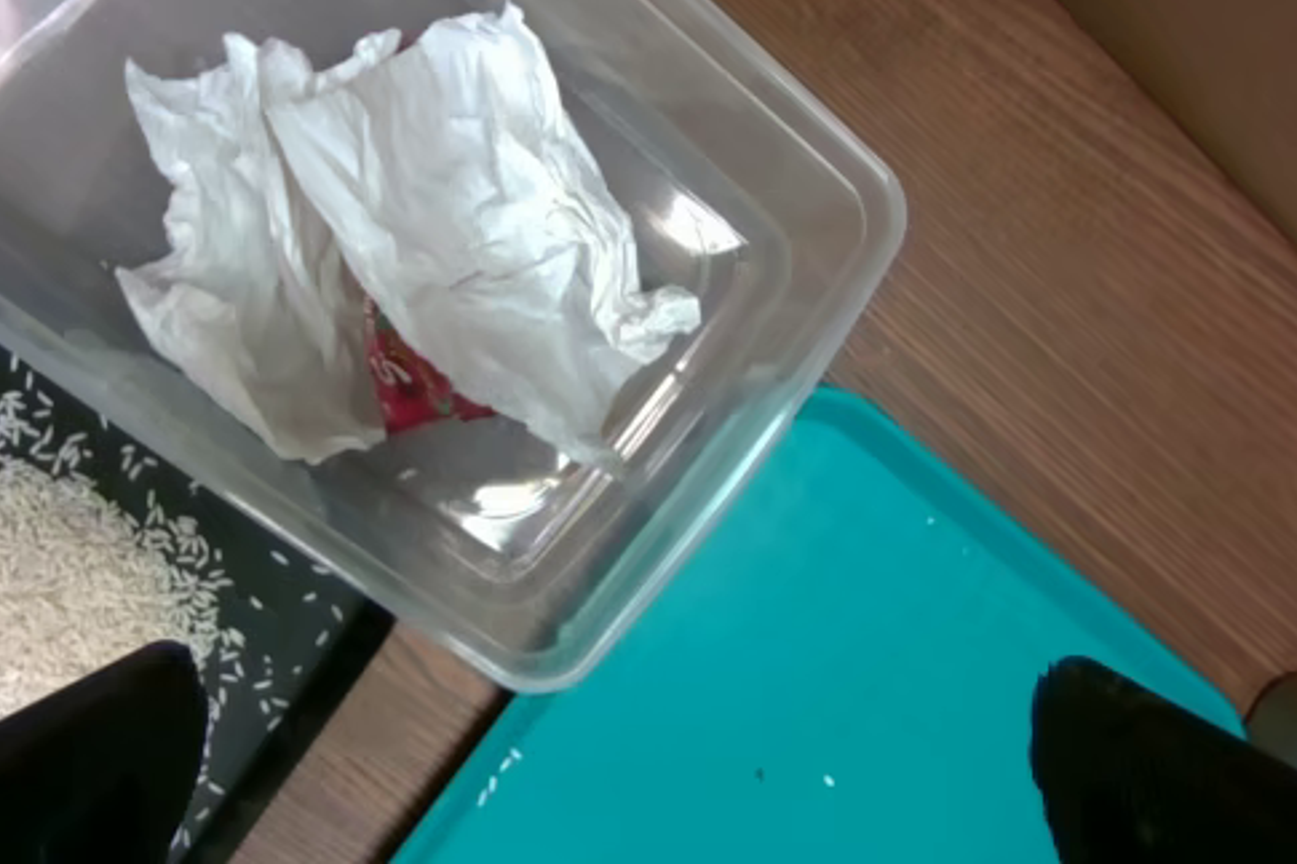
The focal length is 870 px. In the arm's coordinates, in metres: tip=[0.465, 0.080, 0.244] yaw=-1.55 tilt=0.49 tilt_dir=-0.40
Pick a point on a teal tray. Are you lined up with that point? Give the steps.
Teal tray: at (795, 726)
Where the gripper would land: (489, 465)
Error right in the picture ~ 0.127 m
Error up in the picture ~ -0.111 m
Picture right, in the arm's axes = (cos(yaw), sin(yaw)) = (cos(-1.55), sin(-1.55)) = (0.021, -1.000)
Picture up, in the arm's axes = (-sin(yaw), cos(yaw)) = (1.000, 0.021)
Move = error right * picture right + error up * picture up = 0.127 * (0.021, -1.000) + (-0.111) * (1.000, 0.021) = (-0.108, -0.129) m
Goal = tip + move = (0.465, 0.080) + (-0.108, -0.129) = (0.357, -0.049) m
Distance to move = sqrt((-0.108)**2 + (-0.129)**2) = 0.168 m
Lined up (within 0.02 m)? 0.168 >= 0.02, so no
